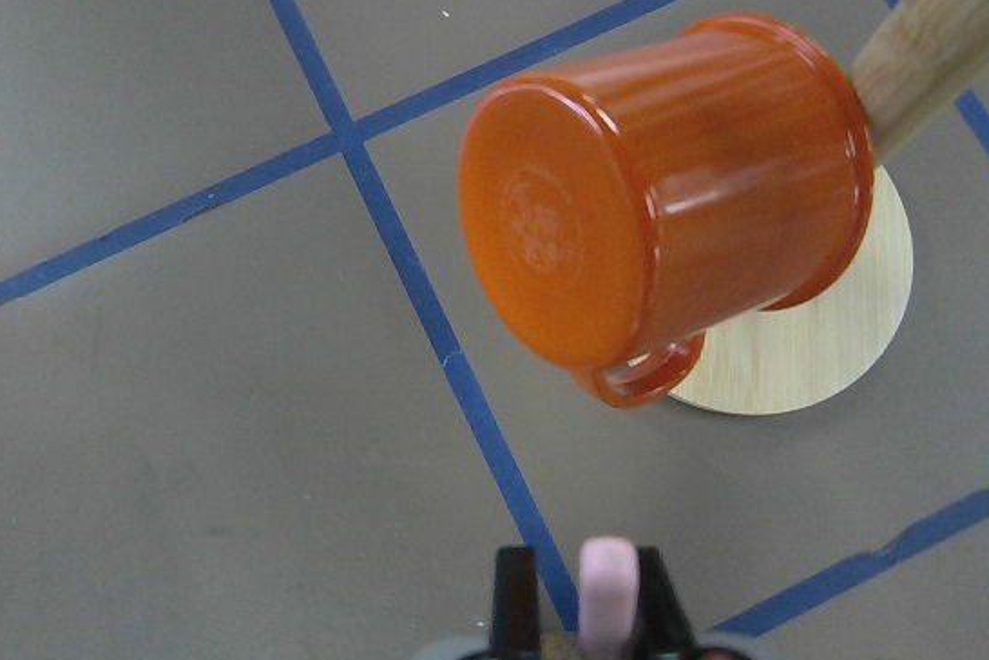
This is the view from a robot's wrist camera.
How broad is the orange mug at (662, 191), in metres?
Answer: 0.062
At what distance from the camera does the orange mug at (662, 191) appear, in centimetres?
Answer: 16.1
